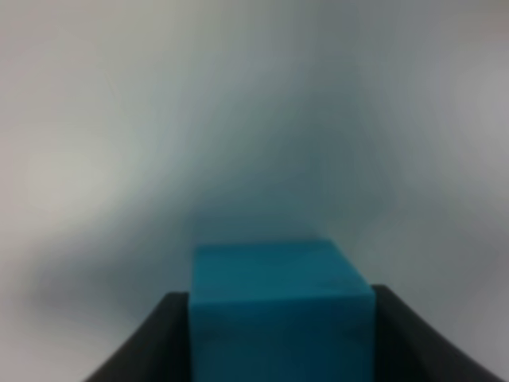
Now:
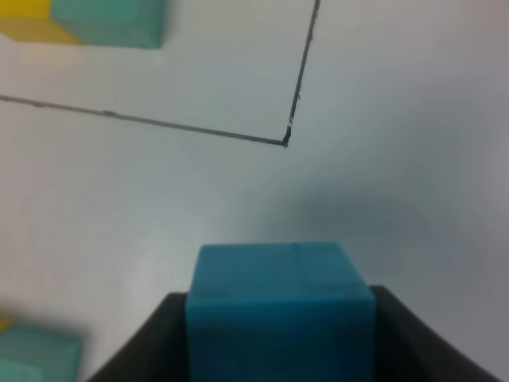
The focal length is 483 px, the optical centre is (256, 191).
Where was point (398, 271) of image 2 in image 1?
out of view
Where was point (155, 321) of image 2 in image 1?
on the gripper
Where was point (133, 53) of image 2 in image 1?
out of view
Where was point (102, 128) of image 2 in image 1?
out of view
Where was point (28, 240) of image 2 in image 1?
out of view
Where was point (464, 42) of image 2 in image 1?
out of view
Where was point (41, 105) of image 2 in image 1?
out of view
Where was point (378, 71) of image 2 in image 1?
out of view
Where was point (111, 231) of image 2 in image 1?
out of view
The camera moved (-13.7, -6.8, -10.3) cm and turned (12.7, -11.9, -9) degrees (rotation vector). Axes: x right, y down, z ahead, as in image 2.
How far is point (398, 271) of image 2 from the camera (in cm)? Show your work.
In image 1: out of view, so can't triangulate
Depth by eye ≈ 23.9 cm
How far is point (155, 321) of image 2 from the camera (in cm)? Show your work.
In image 1: it moves with the camera, so can't triangulate
Depth by eye ≈ 10.0 cm
